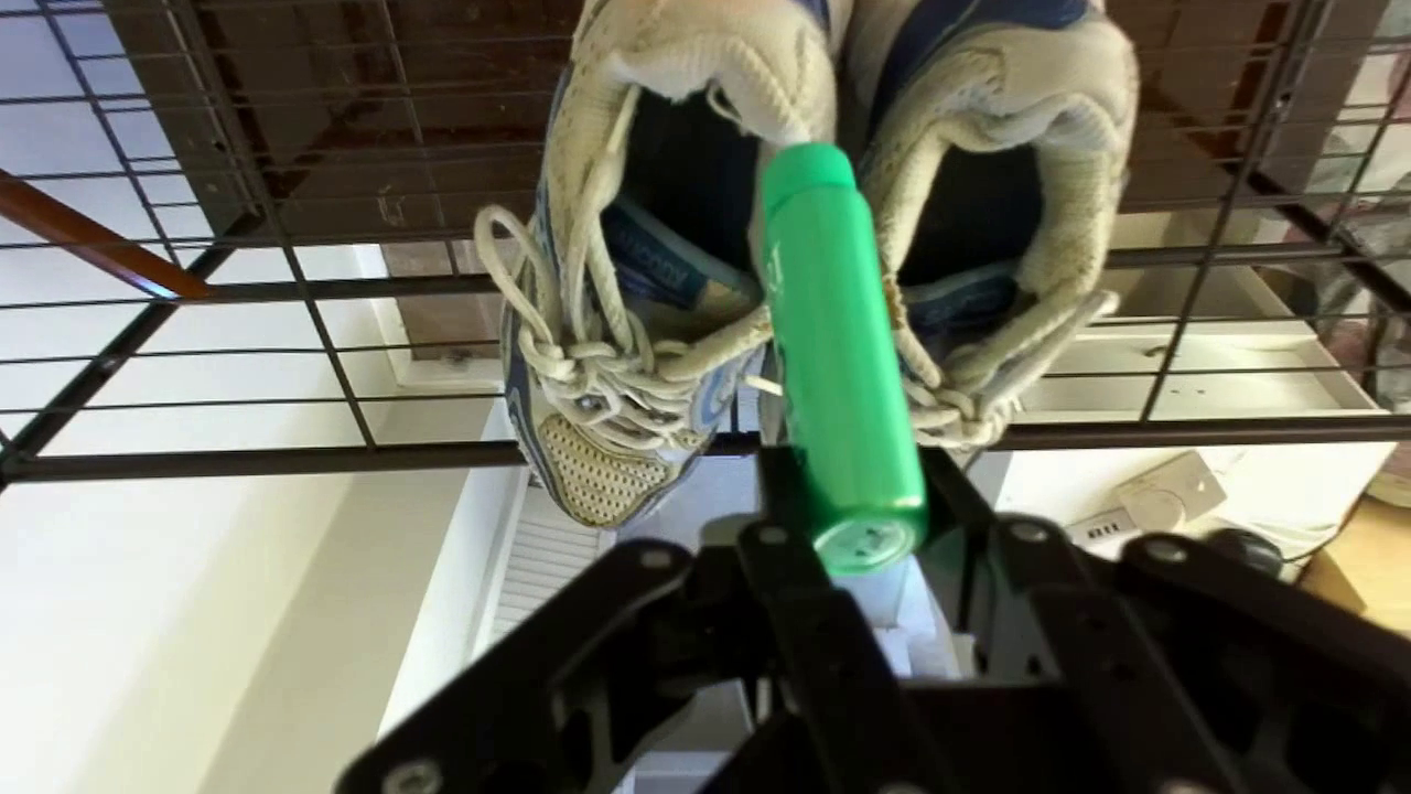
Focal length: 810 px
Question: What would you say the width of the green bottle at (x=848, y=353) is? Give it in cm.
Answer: about 2.3 centimeters

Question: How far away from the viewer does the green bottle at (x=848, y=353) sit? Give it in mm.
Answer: about 157 millimeters

